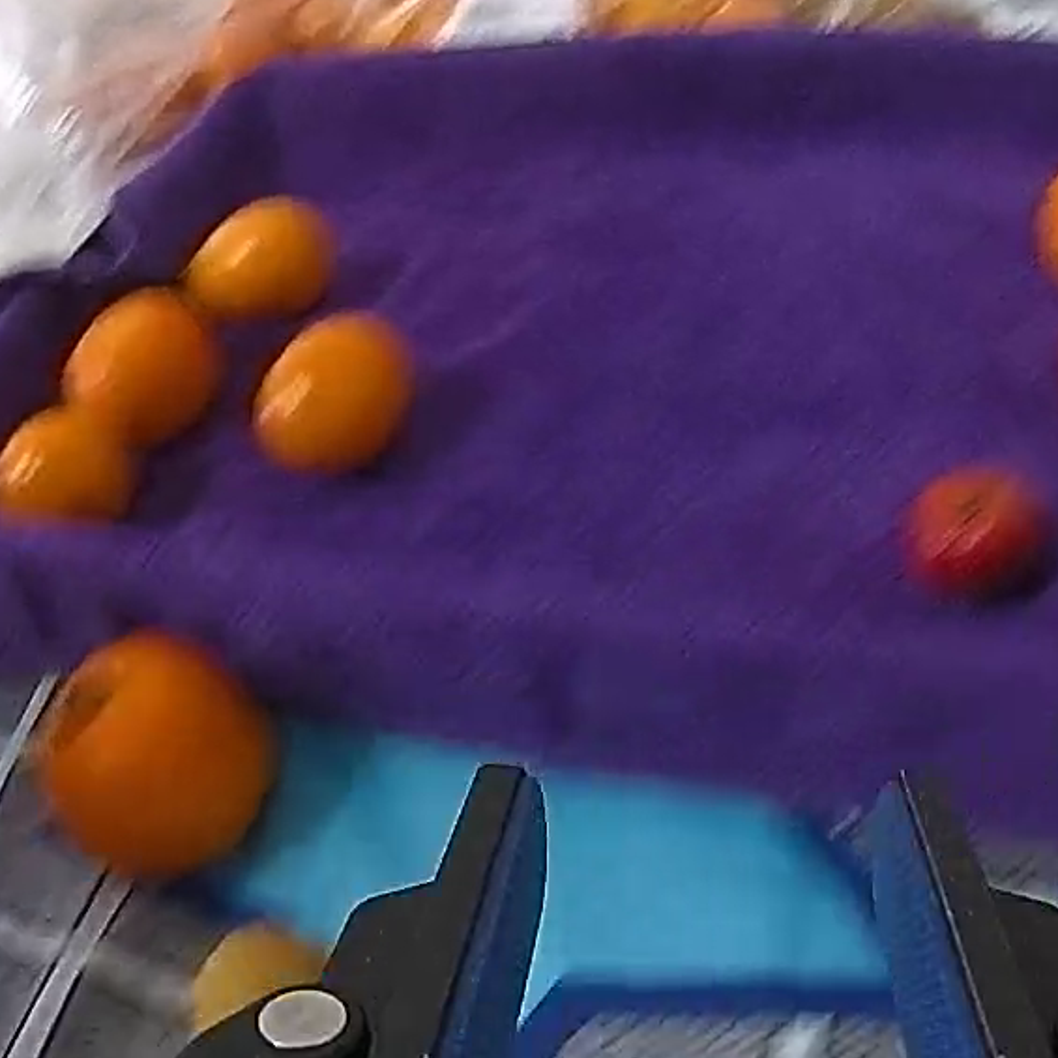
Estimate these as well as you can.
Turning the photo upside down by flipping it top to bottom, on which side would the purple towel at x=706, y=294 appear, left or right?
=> Right.
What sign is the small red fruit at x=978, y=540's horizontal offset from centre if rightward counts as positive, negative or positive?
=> Positive.
